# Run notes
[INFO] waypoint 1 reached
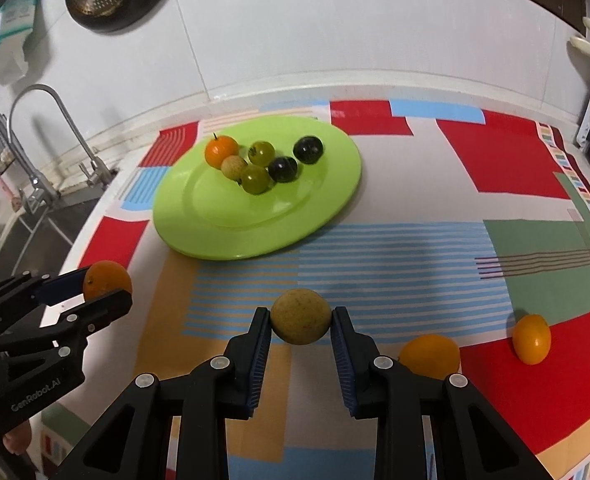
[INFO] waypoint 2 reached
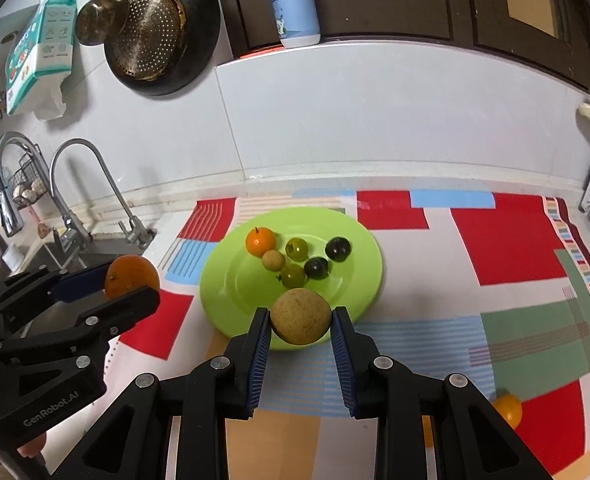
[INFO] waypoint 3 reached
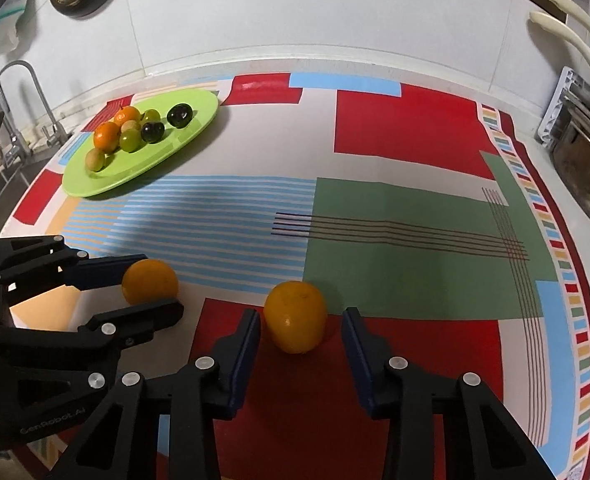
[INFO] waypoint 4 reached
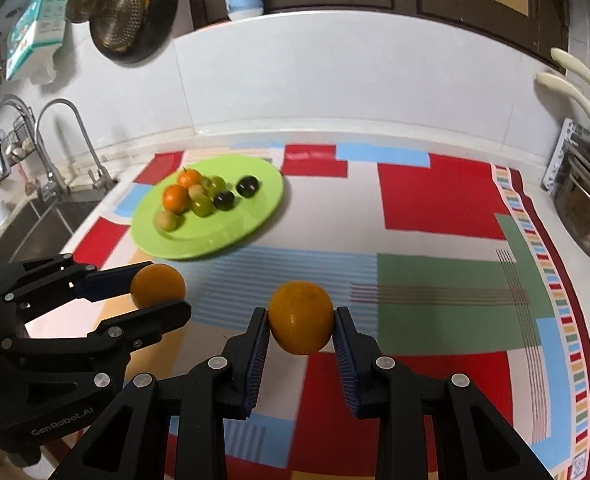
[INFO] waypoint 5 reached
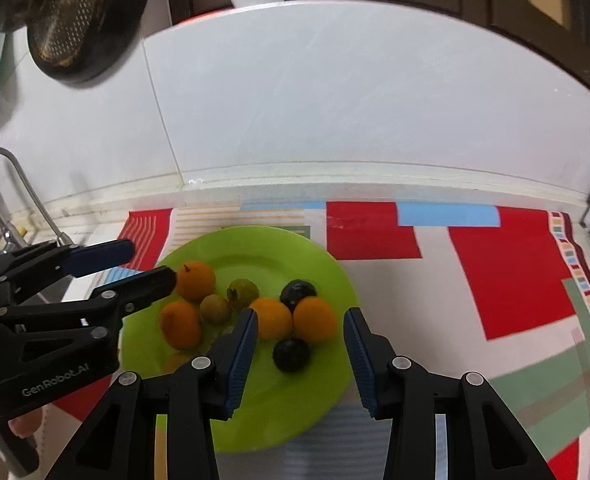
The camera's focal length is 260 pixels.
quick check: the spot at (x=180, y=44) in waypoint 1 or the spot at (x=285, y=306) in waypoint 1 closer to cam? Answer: the spot at (x=285, y=306) in waypoint 1
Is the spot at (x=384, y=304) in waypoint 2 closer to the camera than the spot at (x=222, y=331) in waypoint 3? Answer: no
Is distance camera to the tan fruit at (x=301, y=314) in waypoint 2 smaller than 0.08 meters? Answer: no
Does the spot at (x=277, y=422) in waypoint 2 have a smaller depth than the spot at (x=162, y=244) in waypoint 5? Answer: yes
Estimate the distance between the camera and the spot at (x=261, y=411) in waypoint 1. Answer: approximately 0.130 meters
